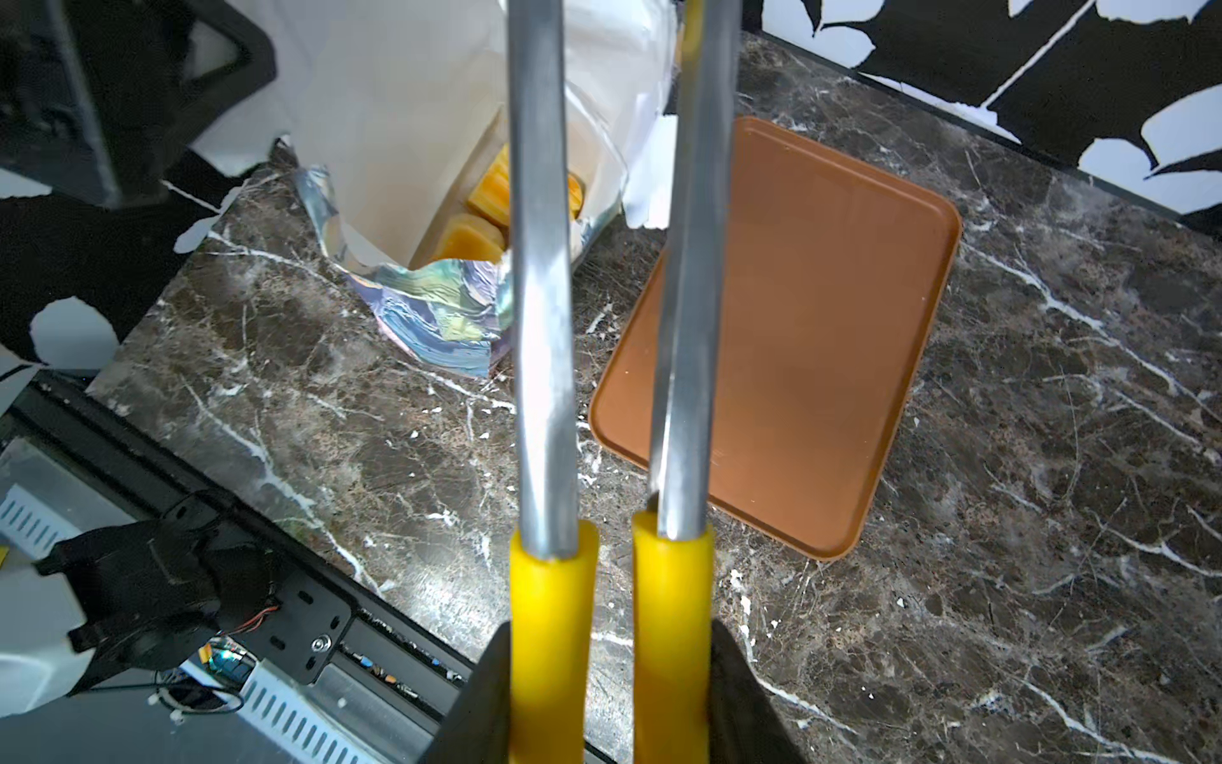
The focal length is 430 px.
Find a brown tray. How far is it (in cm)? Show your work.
Location: (842, 240)
Edges: (736, 516), (854, 159)
Size in pixels = √((854 − 736)² + (516 − 159)²) = 376 px
Actual size ≈ 38.1 cm
Distance from the camera = focal length × actual size ÷ size in pixels = 430 × 38.1 ÷ 376 = 43.6 cm
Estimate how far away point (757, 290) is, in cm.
44.1
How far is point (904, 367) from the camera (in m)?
0.423
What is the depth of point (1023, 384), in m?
0.423
